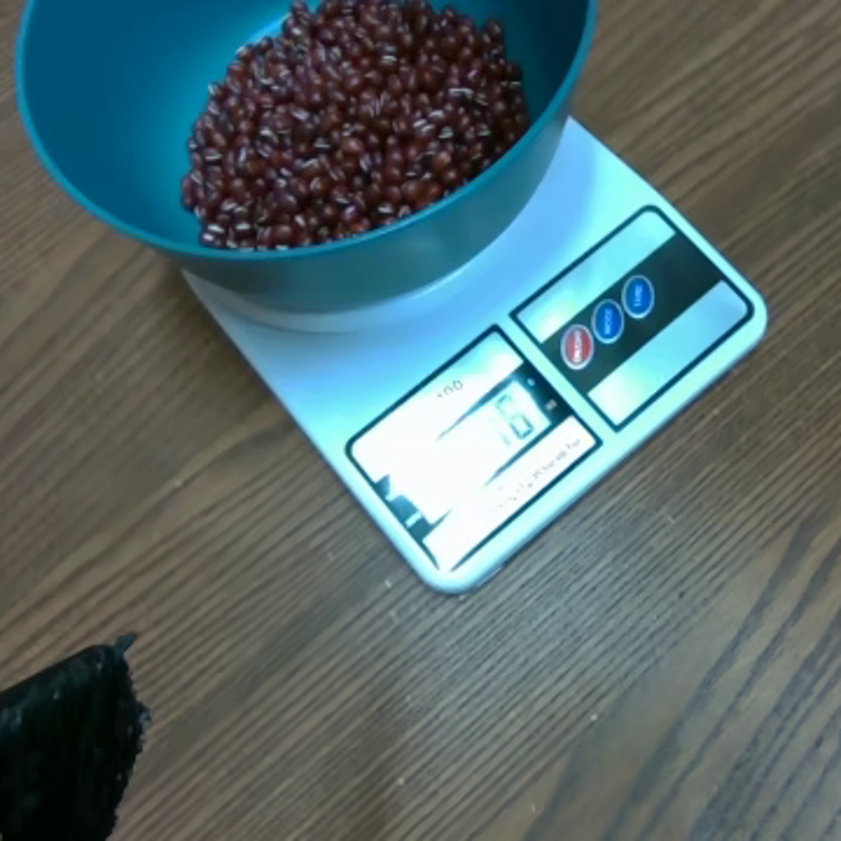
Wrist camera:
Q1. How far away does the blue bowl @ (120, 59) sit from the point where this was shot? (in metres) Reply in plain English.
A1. The blue bowl @ (120, 59) is at a depth of 0.248 m.

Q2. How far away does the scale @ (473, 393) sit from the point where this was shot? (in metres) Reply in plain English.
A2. The scale @ (473, 393) is at a depth of 0.257 m.

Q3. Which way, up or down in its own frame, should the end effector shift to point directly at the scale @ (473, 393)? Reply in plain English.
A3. In the gripper's frame, pointing straight at the scale @ (473, 393) requires the gripper to move down.

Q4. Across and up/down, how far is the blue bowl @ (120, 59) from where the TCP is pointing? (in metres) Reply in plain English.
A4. The gripper is lined up with the blue bowl @ (120, 59) once it moves 0.129 m left and 0.071 m up.

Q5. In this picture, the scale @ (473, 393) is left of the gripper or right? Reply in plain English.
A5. Measured against the claw, the scale @ (473, 393) lies left.

